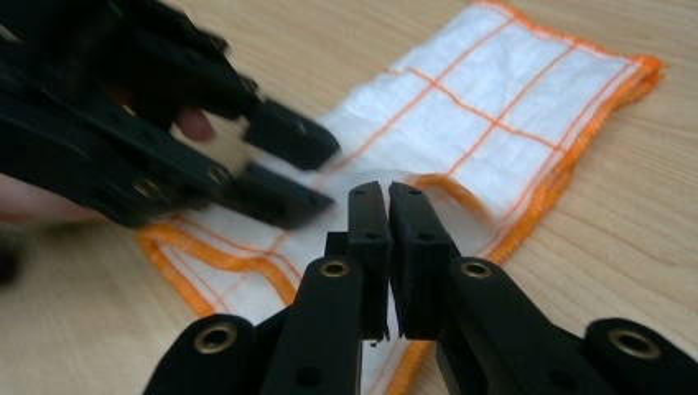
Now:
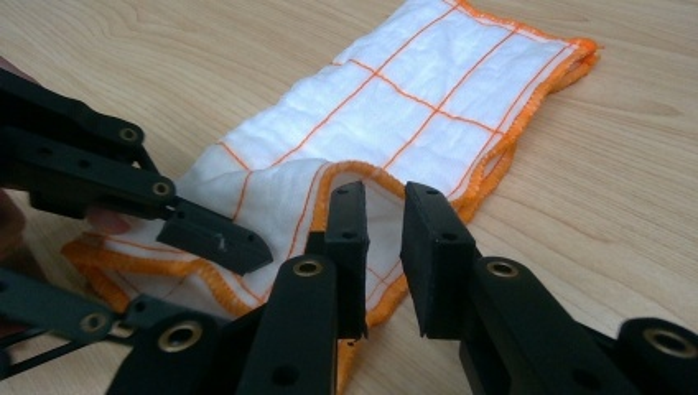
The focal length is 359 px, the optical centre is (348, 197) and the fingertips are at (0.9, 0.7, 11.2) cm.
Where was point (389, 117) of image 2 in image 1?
[448, 128]
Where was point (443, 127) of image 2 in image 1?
[503, 141]
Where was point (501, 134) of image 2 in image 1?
[563, 151]
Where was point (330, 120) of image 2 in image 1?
[389, 128]
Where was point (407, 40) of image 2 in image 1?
[464, 51]
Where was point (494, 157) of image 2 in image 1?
[555, 173]
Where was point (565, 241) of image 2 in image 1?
[628, 261]
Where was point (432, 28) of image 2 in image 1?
[490, 41]
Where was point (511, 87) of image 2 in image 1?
[573, 104]
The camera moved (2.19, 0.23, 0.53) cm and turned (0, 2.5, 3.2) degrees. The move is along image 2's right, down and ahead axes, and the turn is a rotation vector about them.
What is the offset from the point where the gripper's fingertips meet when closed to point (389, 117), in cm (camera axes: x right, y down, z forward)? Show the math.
Same point in image 1: (448, 128)
Lens distortion: small
Corrected for the turn = (448, 128) rotated by (0, -2.5, -3.2) degrees = (427, 124)
Disparity in x = 427 - 389 = 38 px
Pixels from centre = 427 - 348 = 79 px
Depth = (focal length × move right - pixels from centre × move ahead) / disparity = (359 × 2.19 - 79 × 0.53) / 38 = (786.21 - 41.87) / 38 = 744.34 / 38 = 19.6 cm
Right of the camera = (x - centre x) × depth / focal length = (389 - 348) × 19.6 / 359 = 2.2 cm
Down from the camera = (y - centre y) × depth / focal length = (117 - 197) × 19.6 / 359 = -4.4 cm
Offset = (right, down, depth) - fingertips = (2.2, -4.4, 19.6) - (0.9, 0.7, 11.2) = (1.3, -5.1, 8.4) cm
Between the fingers? no
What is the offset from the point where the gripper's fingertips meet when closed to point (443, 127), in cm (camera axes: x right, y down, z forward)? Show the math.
Same point in image 1: (503, 141)
Lens distortion: small
Corrected for the turn = (503, 141) rotated by (0, -2.5, -3.2) degrees = (481, 134)
Disparity in x = 481 - 443 = 38 px
Pixels from centre = 481 - 348 = 133 px
Depth = (focal length × move right - pixels from centre × move ahead) / disparity = (359 × 2.19 - 133 × 0.53) / 38 = (786.21 - 70.49) / 38 = 715.72 / 38 = 18.8 cm
Right of the camera = (x - centre x) × depth / focal length = (443 - 348) × 18.8 / 359 = 5.0 cm
Down from the camera = (y - centre y) × depth / focal length = (127 - 197) × 18.8 / 359 = -3.7 cm
Offset = (right, down, depth) - fingertips = (5.0, -3.7, 18.8) - (0.9, 0.7, 11.2) = (4.1, -4.4, 7.6) cm
Between the fingers? no
